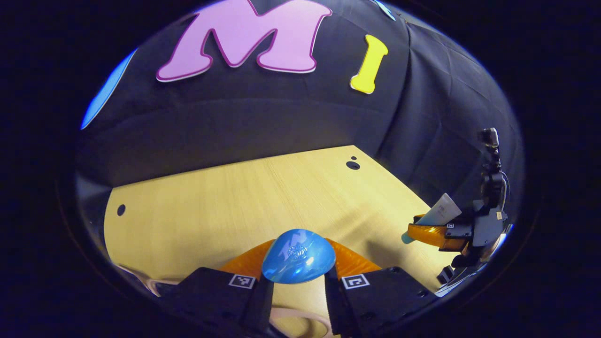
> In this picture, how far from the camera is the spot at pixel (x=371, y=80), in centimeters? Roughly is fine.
Looks like 38 cm.
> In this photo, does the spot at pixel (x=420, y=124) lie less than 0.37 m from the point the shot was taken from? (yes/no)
no
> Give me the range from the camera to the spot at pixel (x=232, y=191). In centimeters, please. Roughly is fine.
Roughly 36 cm.
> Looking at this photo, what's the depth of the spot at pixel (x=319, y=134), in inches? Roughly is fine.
It's roughly 19 in from the lens.
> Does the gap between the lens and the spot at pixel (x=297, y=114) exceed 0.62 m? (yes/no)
no
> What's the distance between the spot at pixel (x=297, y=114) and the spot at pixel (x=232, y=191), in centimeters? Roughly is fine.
29 cm or so.
